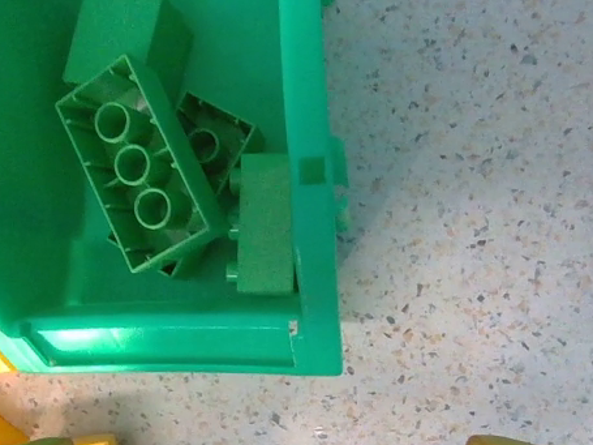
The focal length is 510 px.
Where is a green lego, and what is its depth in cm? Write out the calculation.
Location: (145, 174)
Endpoints: (91, 185), (188, 140)
Size in pixels = √((188 - 91)² + (185 - 140)²) = 107 px
True size ≈ 3.6 cm
Distance from the camera = focal length × true size / size in pixels = 510 × 3.6 / 107 = 17.2 cm
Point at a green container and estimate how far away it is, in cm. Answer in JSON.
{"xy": [8, 222], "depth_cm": 17.5}
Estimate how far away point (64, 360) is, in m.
0.18
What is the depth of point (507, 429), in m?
0.18
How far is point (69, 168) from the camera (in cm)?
21.1
